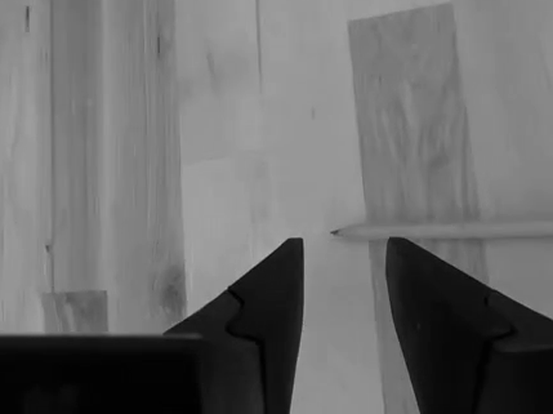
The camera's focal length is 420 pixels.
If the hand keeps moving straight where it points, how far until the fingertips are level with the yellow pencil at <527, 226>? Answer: 5.2 cm
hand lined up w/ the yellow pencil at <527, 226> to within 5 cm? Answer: no
